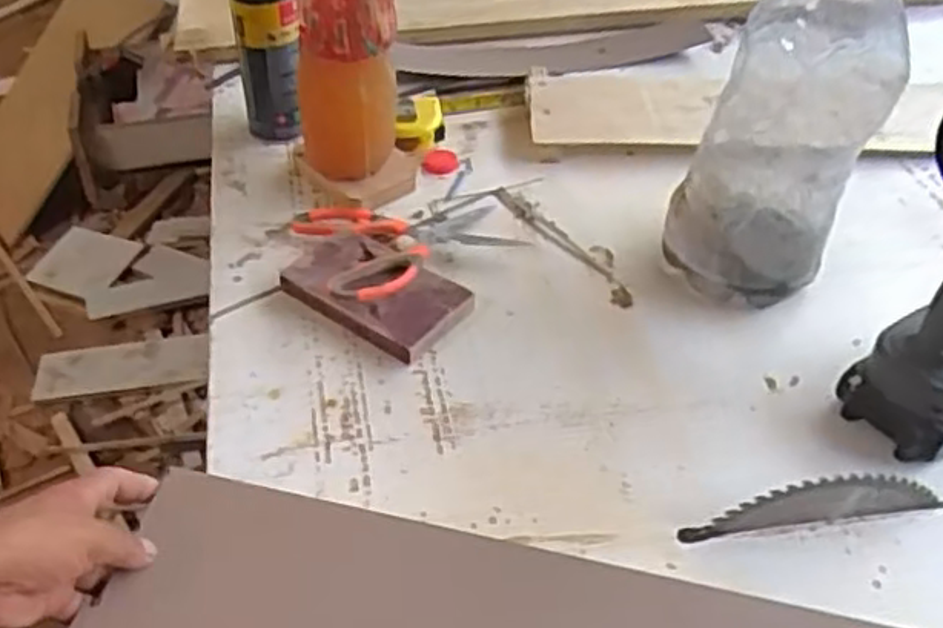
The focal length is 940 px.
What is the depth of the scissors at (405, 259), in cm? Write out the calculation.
Edge pixels: (290, 223), (524, 244)
Physical size parallel to the image plane ≈ 19.8 cm
Size in the image = √((524 - 290)² + (244 - 223)²) = 235 px
Depth = focal length × physical size / size in the image = 940 × 19.8 / 235 = 79.2 cm
